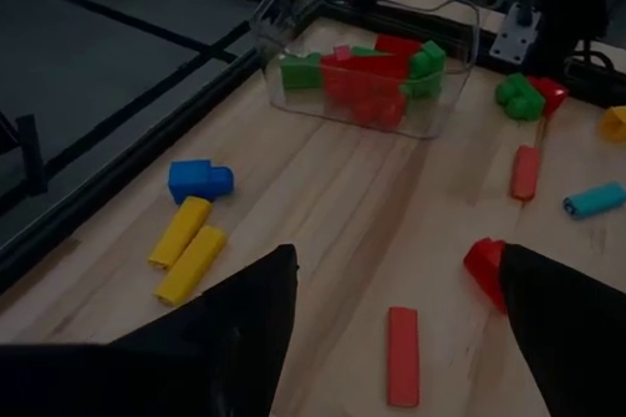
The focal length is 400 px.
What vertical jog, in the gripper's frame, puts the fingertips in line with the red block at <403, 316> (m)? 0.158 meters down
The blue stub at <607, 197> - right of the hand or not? yes
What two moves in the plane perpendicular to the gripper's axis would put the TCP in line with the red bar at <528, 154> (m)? 0.179 meters right, then 0.062 meters down
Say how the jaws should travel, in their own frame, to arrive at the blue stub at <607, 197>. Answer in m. 0.257 meters right, then 0.099 meters down, then 0.326 meters forward
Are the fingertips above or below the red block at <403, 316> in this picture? above
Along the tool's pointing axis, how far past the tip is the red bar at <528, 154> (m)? 0.373 meters
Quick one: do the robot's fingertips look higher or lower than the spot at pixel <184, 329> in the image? higher
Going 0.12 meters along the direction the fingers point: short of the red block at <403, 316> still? yes
